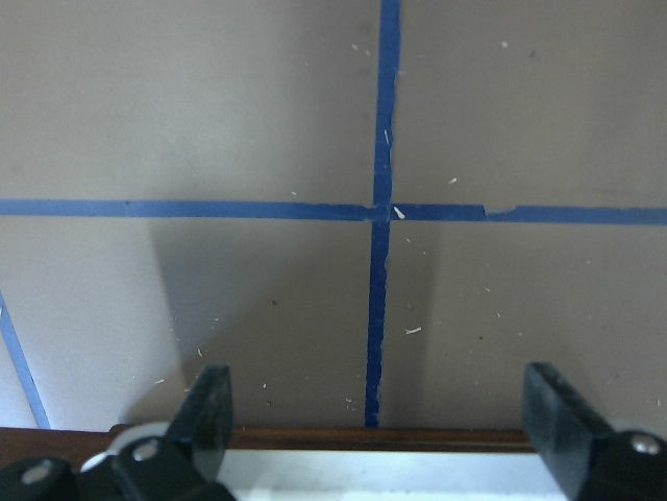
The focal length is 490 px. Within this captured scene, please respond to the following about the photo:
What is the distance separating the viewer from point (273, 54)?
23.2 cm

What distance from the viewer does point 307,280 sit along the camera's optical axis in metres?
0.286

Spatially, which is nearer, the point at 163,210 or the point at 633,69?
the point at 633,69

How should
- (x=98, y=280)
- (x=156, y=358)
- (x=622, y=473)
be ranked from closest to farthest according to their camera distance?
(x=622, y=473)
(x=98, y=280)
(x=156, y=358)

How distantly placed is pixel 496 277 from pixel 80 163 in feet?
0.779

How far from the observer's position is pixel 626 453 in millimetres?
93

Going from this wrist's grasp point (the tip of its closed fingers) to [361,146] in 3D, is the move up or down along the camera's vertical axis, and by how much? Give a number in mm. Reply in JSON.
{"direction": "up", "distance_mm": 91}

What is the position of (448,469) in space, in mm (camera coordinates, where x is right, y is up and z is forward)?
(43, -88, 195)

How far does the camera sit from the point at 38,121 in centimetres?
25.3

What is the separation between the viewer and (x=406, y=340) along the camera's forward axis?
0.989 ft

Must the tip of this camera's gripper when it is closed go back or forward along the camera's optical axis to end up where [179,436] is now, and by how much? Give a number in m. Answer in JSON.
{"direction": "back", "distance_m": 0.052}

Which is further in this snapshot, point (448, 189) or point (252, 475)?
point (448, 189)

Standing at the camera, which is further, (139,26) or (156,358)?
(156,358)

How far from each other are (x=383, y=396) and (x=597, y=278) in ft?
0.492

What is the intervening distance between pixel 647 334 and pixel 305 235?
0.211 m

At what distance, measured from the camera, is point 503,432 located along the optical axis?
32.6 cm

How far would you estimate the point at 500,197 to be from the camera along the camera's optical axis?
25.8cm

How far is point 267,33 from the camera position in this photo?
22.8cm

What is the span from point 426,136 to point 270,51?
0.283 feet

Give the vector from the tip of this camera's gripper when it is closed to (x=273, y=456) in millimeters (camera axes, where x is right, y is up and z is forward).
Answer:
(-40, -48, 43)

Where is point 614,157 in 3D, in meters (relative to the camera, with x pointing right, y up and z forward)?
(0.137, 0.046, 0.245)

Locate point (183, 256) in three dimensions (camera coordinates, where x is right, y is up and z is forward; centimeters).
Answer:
(-9.2, -0.4, 28.3)

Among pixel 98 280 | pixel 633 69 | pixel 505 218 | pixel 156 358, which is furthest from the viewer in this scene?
pixel 156 358

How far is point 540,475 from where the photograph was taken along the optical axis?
0.189 m

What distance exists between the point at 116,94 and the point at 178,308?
127mm

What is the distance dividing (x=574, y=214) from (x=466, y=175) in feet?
0.206

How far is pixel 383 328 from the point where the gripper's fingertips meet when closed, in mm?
140
